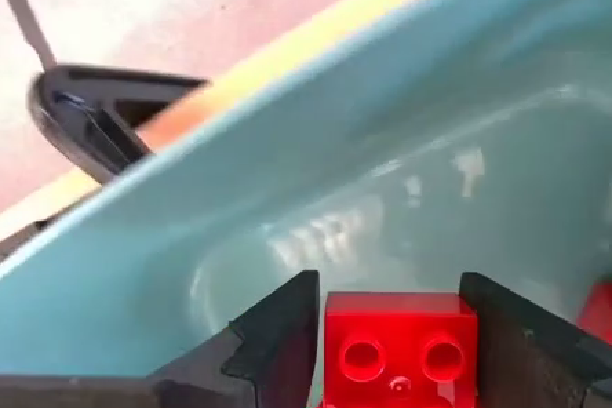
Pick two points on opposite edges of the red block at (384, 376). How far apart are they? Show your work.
Actual size ~ 3.0 cm
Edges: (324, 376), (476, 376)
Size in pixels = 476 - 324 = 152 px
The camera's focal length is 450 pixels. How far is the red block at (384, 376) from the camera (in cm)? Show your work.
Distance = focal length * actual size / size in pixels = 450 * 3.0 / 152 = 8.9 cm
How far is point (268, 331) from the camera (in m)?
0.07
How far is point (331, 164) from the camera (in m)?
0.15
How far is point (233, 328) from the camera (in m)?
0.07
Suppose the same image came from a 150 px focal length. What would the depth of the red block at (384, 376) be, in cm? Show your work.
Distance = focal length * actual size / size in pixels = 150 * 3.0 / 152 = 3.0 cm
